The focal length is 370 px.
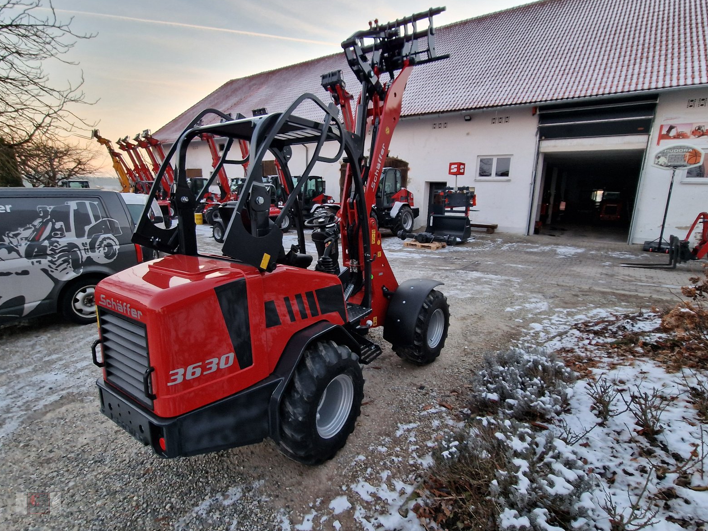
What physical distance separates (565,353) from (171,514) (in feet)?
13.7

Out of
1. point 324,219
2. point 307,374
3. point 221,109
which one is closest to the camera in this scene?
point 307,374

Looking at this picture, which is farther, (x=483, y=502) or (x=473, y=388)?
(x=473, y=388)

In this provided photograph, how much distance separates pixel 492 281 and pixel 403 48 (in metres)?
5.35

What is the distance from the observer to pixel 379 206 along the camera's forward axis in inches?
561

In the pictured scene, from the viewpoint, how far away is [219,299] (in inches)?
83.1

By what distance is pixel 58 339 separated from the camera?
190 inches

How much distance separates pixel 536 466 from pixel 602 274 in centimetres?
786

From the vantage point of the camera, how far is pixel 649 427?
2.57 metres

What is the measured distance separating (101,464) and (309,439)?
1665 mm

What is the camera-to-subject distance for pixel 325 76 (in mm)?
4132

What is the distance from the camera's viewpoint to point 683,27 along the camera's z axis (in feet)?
43.1

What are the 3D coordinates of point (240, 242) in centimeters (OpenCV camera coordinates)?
(-66, -13, 216)

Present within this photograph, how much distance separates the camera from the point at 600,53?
14.2 meters

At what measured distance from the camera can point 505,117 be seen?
14.9 m

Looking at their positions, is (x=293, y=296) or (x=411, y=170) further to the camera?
(x=411, y=170)

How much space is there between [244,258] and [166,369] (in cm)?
72

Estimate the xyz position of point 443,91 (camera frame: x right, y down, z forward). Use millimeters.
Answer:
(4070, -7902, 16851)

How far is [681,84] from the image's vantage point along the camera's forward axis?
11.2 metres

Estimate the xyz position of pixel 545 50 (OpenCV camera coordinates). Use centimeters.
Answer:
(817, -917, 1576)

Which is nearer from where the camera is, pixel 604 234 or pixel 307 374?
pixel 307 374

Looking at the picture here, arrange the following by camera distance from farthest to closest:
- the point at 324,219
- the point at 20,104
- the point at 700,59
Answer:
the point at 700,59
the point at 20,104
the point at 324,219

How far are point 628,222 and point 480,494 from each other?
24.1 m
